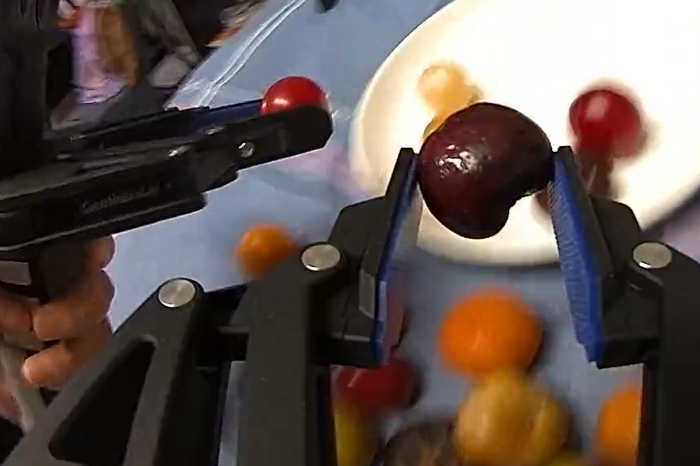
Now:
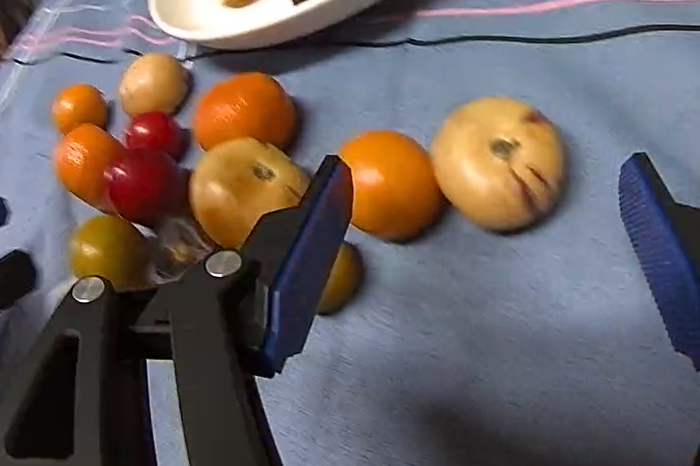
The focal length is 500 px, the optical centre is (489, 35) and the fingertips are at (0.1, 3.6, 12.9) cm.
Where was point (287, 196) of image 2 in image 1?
[547, 436]
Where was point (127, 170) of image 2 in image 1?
[366, 379]
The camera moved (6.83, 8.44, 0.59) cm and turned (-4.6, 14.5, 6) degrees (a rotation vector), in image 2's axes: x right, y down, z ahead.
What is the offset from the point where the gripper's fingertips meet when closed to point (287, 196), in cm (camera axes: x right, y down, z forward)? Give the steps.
Match in image 1: (547, 436)
Lens distortion: too large to triangulate
Depth ≈ 15.5 cm
Right of the camera ≈ -6.9 cm
Down from the camera ≈ 5.5 cm
From the fingertips = (right, down, depth) − fingertips = (-6.9, 5.5, 15.5) − (0.1, 3.6, 12.9) = (-7.0, 1.9, 2.6) cm
Would closing now pinch that exact spot? no
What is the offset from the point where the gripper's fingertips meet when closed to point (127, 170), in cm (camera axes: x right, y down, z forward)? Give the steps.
Match in image 1: (366, 379)
Lens distortion: too large to triangulate
Depth ≈ 16.8 cm
Right of the camera ≈ -15.6 cm
Down from the camera ≈ 5.8 cm
From the fingertips = (right, down, depth) − fingertips = (-15.6, 5.8, 16.8) − (0.1, 3.6, 12.9) = (-15.7, 2.2, 3.9) cm
Would closing now pinch that exact spot? no
